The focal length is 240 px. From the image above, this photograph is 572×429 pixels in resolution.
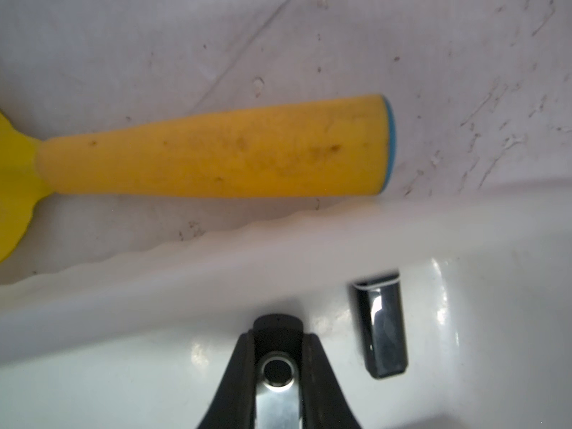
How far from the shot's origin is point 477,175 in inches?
3.71

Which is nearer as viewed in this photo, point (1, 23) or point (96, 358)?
point (1, 23)

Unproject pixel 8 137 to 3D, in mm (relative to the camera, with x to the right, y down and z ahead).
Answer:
(-90, -23, 76)

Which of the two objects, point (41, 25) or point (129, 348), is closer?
point (41, 25)

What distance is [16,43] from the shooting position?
3.01 inches

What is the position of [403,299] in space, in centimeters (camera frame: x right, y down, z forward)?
(4.9, 3.4, 10.2)

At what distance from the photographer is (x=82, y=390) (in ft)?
0.332

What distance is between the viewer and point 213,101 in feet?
0.275

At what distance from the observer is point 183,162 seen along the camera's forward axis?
0.063 metres

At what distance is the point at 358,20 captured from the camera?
3.20 inches

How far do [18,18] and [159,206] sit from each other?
7.0 centimetres

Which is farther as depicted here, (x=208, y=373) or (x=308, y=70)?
(x=208, y=373)

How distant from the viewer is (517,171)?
0.095 metres

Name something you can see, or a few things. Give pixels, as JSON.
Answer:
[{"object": "white storage box", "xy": [279, 256]}]

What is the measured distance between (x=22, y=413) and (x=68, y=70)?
132 millimetres

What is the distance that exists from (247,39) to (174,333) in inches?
4.22

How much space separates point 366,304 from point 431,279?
31mm

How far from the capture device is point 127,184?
68 millimetres
